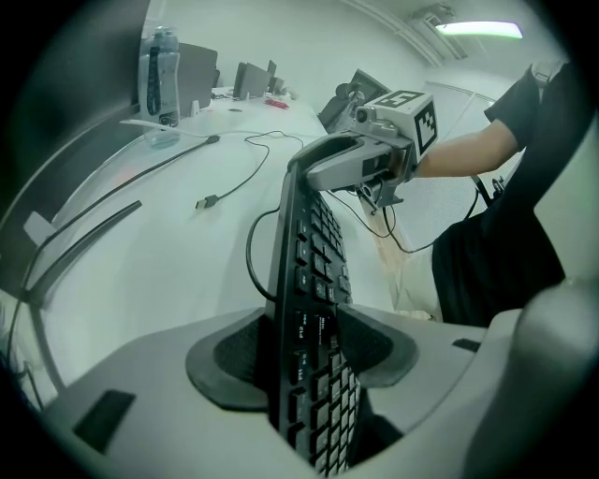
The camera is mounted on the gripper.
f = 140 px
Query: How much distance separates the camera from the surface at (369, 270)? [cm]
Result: 20.9 centimeters.
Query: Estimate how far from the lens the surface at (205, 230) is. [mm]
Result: 157 millimeters.
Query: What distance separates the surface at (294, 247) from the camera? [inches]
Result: 4.4 inches.
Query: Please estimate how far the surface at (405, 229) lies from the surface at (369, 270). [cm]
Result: 244.8 centimeters.
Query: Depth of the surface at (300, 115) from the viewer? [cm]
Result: 77.0 centimeters.
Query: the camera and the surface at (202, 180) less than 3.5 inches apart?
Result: No.
